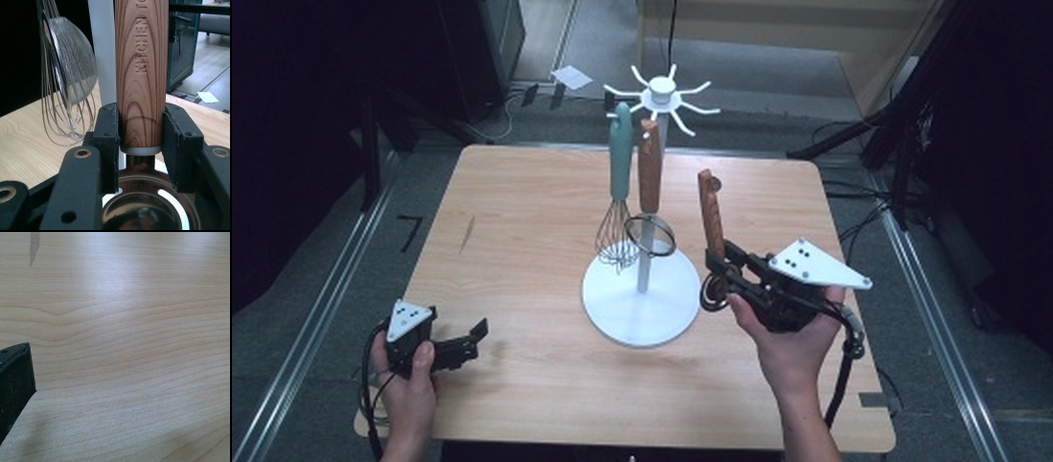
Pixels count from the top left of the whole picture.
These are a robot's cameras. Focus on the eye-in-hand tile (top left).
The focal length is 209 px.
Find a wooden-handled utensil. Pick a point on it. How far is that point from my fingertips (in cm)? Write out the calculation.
Where the fingertips would meet: pixel (144, 126), depth ~ 11.2 cm
Wooden-handled utensil: pixel (142, 72), depth ~ 8.8 cm
Forward = object depth - fingertip depth = 8.8 - 11.2 = -2.4 cm
Right of the fingertips ~ -0.3 cm
Down from the fingertips ~ -2.5 cm
Distance = sqrt(forward**2 + right**2 + down**2) = sqrt((-2.4)**2 + (-0.3)**2 + (-2.5)**2) = 3.5 cm
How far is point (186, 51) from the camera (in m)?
1.967
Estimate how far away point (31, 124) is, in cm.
50.2
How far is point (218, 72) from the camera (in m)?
2.285
